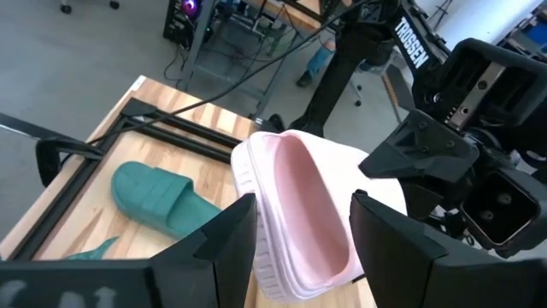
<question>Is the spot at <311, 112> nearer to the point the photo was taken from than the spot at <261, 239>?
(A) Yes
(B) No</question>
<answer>(B) No</answer>
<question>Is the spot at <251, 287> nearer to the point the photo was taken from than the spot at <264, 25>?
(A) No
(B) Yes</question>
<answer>(B) Yes</answer>
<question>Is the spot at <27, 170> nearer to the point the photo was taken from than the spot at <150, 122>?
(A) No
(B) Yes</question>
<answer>(A) No</answer>
